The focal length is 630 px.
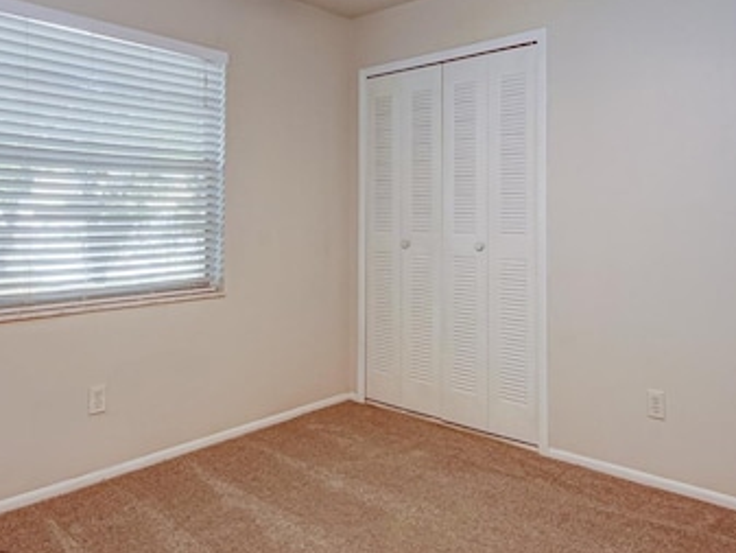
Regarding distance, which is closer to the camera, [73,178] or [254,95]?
[73,178]

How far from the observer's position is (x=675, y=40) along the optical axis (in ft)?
8.44

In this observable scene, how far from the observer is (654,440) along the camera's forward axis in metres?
2.81

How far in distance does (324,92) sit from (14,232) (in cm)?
190

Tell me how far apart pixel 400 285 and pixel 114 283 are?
1606mm

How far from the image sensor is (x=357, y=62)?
3880 mm

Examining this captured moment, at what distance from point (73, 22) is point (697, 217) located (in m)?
2.80

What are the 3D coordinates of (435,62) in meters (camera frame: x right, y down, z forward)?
(0.39, -1.23, 3.45)

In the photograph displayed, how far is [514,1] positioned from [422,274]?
1580 mm

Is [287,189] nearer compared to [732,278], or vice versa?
[732,278]

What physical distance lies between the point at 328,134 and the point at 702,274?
2.21 m

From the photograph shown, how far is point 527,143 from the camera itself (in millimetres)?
3102

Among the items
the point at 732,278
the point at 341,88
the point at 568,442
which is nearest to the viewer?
the point at 732,278

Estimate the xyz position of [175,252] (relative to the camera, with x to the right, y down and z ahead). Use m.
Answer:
(-0.95, -0.13, 3.14)

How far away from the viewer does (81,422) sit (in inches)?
113

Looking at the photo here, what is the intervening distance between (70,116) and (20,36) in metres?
0.37

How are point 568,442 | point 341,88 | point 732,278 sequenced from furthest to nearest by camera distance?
point 341,88, point 568,442, point 732,278

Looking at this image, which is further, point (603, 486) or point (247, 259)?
point (247, 259)

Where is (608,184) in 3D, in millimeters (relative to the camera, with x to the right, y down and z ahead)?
(1114, -433, 2837)

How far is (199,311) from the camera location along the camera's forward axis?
128 inches

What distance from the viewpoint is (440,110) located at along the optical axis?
347 cm

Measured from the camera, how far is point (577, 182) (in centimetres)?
294

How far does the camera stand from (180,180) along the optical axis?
10.2ft
